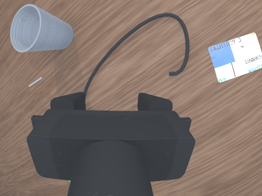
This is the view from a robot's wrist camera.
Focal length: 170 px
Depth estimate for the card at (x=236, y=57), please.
I'd say 21.6 cm.
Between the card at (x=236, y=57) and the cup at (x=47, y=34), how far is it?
approx 27.3 cm
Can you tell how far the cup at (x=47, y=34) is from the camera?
Depth: 20.4 cm.
